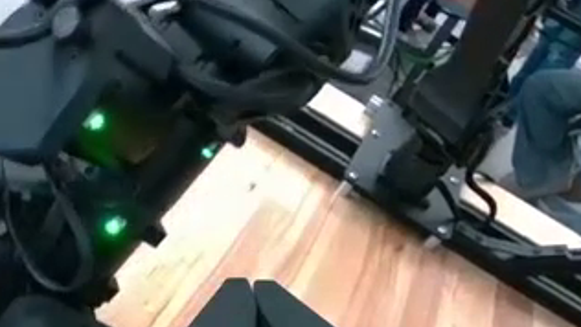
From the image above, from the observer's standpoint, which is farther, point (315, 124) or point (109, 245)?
point (315, 124)

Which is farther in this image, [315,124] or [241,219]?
[315,124]

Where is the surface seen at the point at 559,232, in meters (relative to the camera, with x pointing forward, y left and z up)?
(0.818, -0.343, -0.091)

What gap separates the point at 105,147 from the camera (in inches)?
9.74

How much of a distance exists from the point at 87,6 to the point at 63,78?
0.099 feet

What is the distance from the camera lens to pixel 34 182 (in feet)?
0.868

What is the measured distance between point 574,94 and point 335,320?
2.281m

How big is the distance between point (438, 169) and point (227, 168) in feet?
0.725

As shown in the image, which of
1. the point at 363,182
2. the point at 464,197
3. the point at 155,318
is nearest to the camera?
the point at 155,318

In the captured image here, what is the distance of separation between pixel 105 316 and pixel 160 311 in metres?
0.044

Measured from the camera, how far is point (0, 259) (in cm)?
28.0

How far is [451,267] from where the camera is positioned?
0.654 metres

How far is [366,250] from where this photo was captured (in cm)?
61.0

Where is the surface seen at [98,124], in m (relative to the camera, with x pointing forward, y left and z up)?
(0.237, 0.079, 0.016)

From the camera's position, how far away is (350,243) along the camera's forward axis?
605 mm

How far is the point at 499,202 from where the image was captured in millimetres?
796

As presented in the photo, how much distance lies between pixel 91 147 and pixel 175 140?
0.041m

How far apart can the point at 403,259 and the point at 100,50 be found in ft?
1.524

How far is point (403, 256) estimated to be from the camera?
630 mm

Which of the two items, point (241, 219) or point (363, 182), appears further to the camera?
point (363, 182)

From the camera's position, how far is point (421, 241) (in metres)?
0.664

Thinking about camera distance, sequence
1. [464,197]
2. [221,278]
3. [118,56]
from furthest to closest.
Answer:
[464,197]
[221,278]
[118,56]

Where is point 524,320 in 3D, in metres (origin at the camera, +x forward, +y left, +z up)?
(0.642, -0.239, -0.164)
